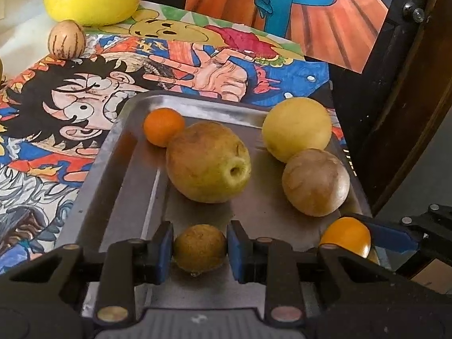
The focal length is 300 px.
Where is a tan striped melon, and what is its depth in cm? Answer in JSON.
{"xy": [66, 40], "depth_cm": 31.1}
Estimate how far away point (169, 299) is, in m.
0.143
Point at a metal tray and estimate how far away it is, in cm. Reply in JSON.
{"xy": [134, 159], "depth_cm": 21.9}
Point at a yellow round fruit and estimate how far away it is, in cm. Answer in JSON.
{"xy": [297, 129], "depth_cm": 21.8}
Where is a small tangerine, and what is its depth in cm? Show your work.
Position in the image: (162, 126)
Edge pixels: (147, 140), (176, 111)
Apparent size = sqrt((176 - 147)^2 + (140 - 111)^2) = 41 px
Physical size ≈ 3.3 cm
Depth = focal length * physical size / apparent size = 300 * 3.3 / 41 = 24.1 cm
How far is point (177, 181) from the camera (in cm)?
17.9
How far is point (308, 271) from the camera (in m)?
0.089
